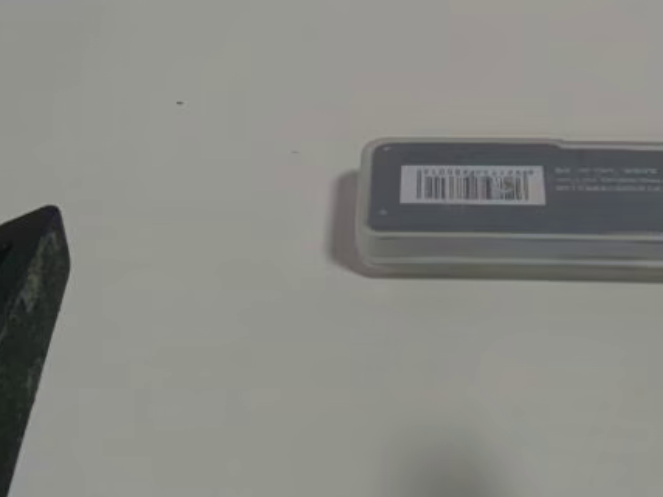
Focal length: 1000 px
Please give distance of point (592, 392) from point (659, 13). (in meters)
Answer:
About 0.147 meters
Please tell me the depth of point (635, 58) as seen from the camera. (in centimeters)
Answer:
About 29.2 centimeters
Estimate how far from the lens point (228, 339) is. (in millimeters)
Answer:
About 228 millimeters
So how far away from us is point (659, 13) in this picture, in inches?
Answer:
About 12.1 inches
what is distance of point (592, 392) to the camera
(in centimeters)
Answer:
About 21.3 centimeters
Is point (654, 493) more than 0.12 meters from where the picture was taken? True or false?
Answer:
True
